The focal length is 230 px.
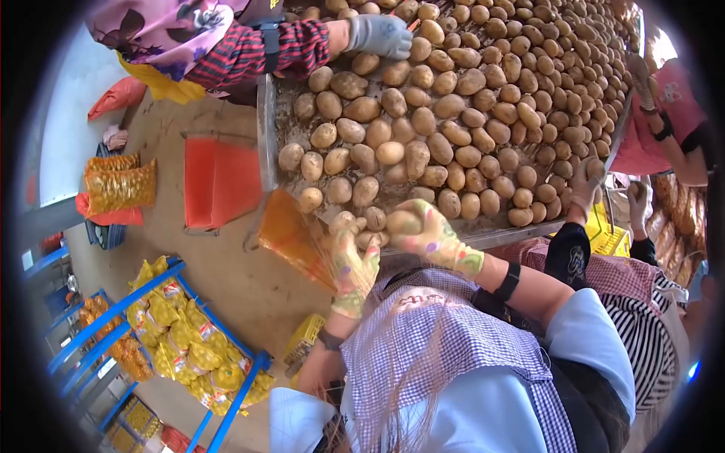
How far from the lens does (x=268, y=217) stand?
0.780 m

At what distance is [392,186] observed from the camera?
0.500 m

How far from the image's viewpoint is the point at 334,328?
34.5cm

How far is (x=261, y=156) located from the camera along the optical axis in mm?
446

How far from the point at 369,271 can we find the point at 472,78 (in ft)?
1.401

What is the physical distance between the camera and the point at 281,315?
1.501 metres

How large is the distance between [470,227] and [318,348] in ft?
1.330

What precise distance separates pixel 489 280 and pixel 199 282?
1.970 meters

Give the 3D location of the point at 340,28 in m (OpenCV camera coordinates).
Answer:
(-0.050, -0.326, 0.280)

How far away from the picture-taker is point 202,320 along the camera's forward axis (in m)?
1.281

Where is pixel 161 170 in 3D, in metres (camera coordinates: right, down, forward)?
(-1.772, -0.462, 1.317)

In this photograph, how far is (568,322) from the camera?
17.9cm

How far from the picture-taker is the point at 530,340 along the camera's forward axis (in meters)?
0.190

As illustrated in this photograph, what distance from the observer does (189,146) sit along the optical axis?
1.903 feet

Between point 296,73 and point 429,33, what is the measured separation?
0.288 metres

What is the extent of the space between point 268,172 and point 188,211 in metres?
0.464

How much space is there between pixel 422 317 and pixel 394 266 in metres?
0.356

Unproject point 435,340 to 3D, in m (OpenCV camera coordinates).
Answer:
(0.066, 0.118, 0.211)
